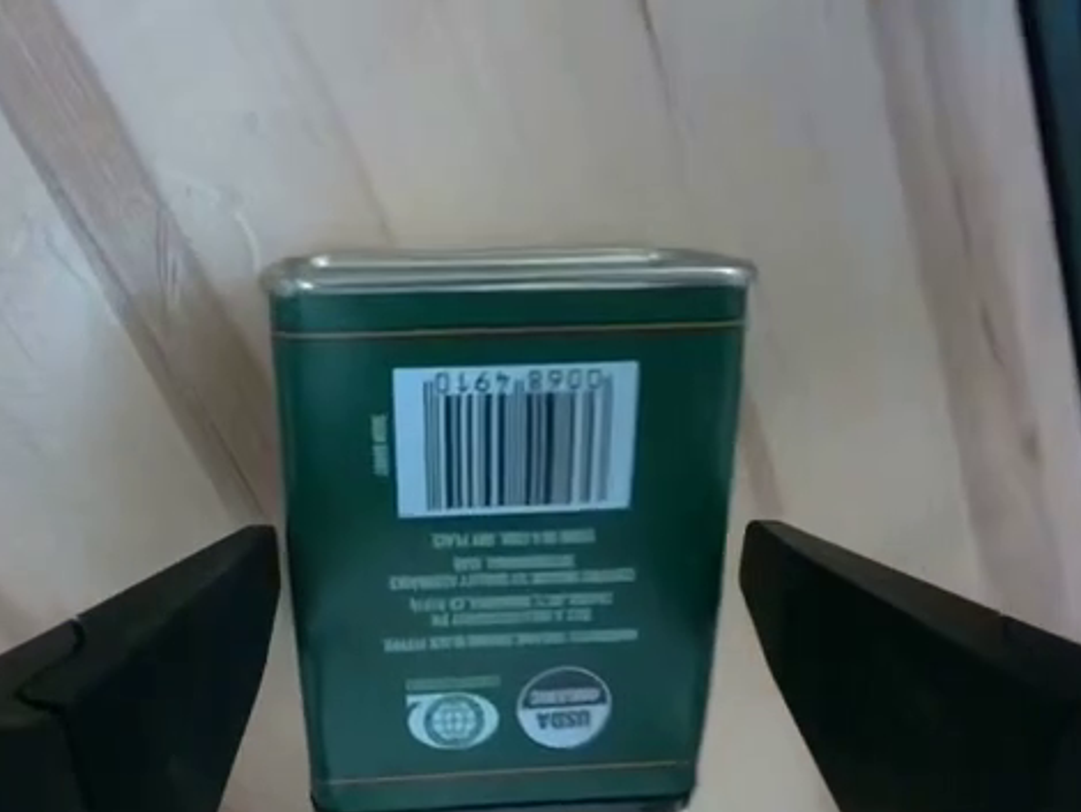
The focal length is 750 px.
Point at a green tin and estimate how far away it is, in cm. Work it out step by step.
Position in the image: (507, 530)
Edge pixels: (286, 539), (725, 539)
Apparent span = 725 − 286 = 439 px
True span ≈ 5.6 cm
Distance from the camera = focal length × true span ÷ apparent span = 750 × 5.6 ÷ 439 = 9.6 cm
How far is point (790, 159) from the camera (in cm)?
11.3
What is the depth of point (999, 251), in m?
0.12
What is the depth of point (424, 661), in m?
0.10
